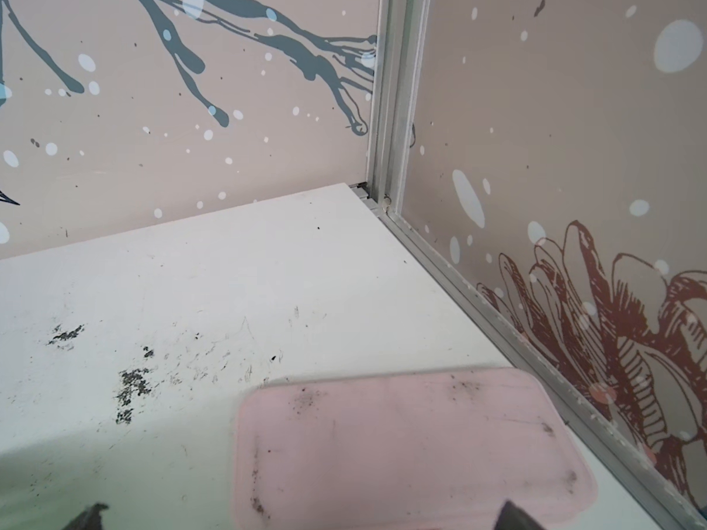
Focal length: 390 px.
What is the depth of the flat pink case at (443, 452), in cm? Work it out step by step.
True size ≈ 20.0 cm
Opposite edges: (233, 472), (572, 441)
Size in the image = √((572 − 233)² + (472 − 441)²) = 340 px
Distance = focal length × true size / size in the image = 390 × 20.0 / 340 = 22.9 cm
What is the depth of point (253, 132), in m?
0.460
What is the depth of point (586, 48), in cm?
25.6
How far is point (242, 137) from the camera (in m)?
0.458
